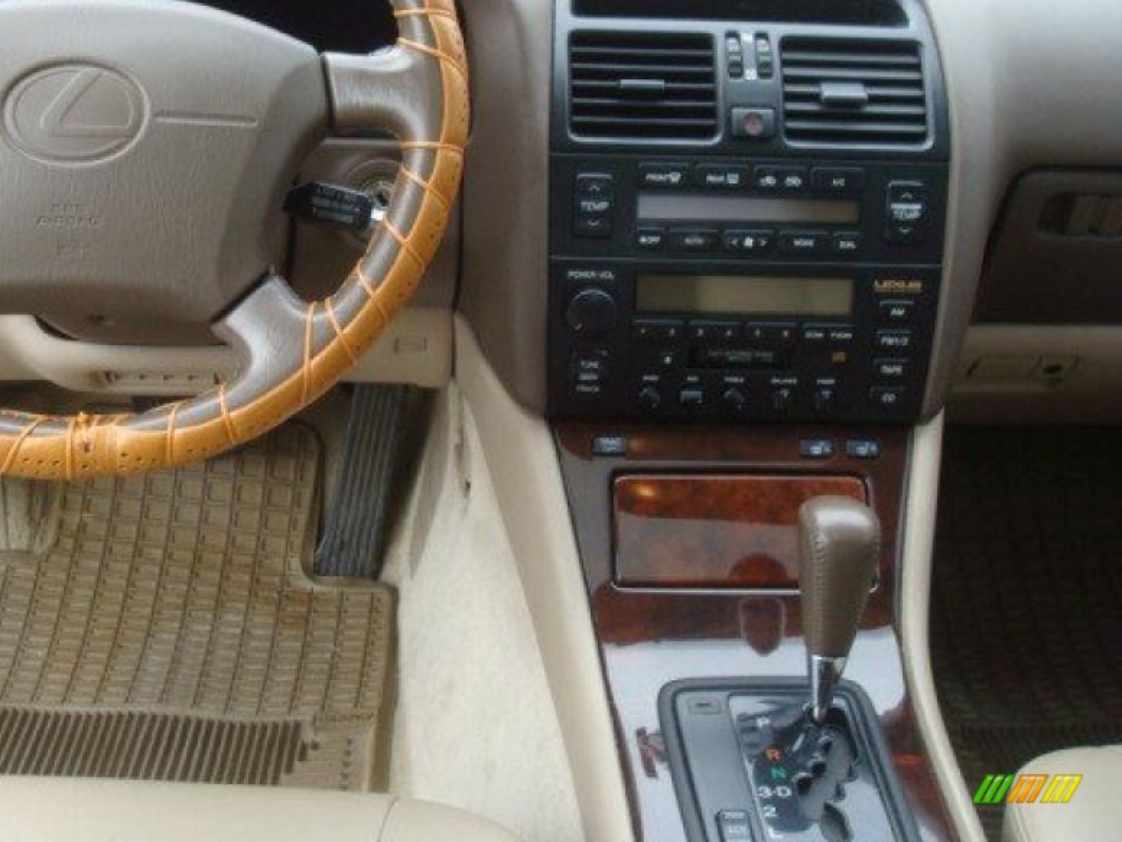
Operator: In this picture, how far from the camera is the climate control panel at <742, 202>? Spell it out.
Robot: One hundred twenty-eight centimetres
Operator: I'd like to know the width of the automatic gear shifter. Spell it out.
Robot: Four centimetres
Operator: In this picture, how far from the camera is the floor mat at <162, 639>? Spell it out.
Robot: One hundred seventy centimetres
